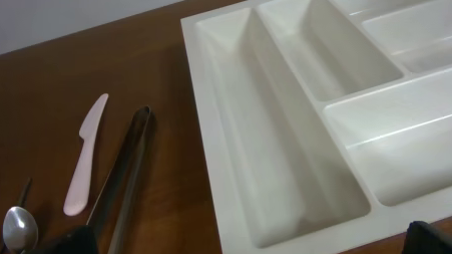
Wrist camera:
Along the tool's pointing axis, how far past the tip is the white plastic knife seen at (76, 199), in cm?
16.2
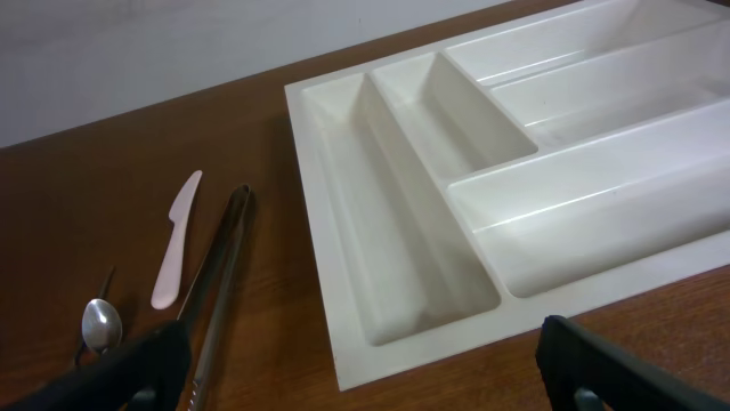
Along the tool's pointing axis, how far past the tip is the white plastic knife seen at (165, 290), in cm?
16.2
